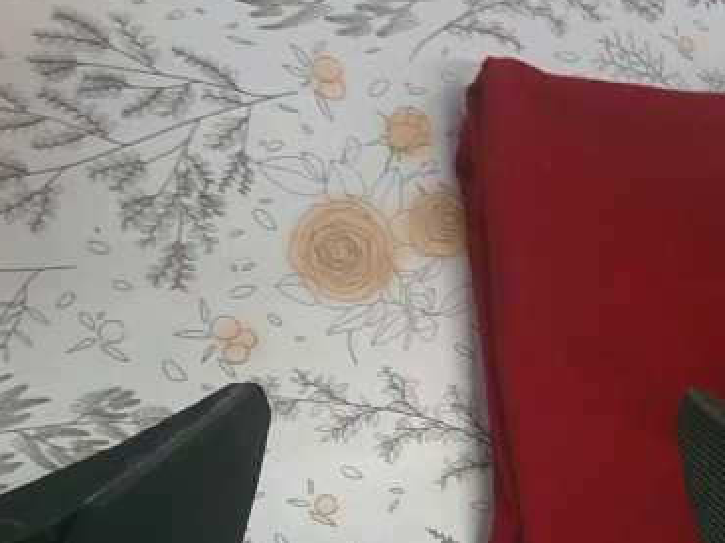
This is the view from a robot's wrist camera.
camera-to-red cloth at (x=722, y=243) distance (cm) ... 32.5
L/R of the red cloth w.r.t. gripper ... right
